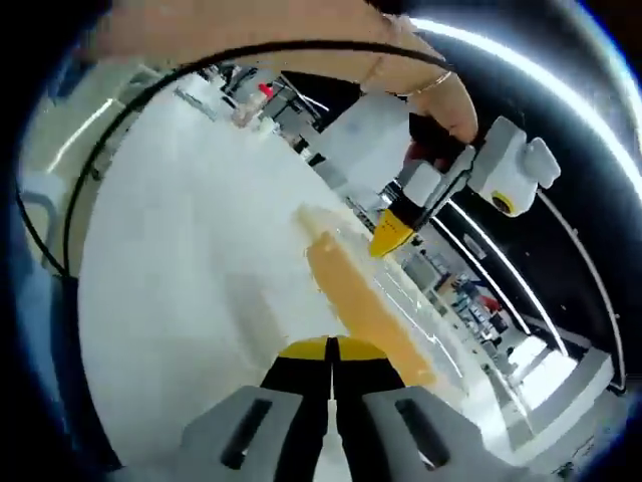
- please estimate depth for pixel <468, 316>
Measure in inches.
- 164.0 inches
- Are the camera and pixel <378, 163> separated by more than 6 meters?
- No
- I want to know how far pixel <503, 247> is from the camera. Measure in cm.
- 345.5 centimeters
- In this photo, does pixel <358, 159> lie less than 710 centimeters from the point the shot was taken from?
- Yes
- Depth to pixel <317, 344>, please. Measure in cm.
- 9.5 centimeters
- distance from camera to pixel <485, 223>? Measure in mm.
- 3629 millimeters
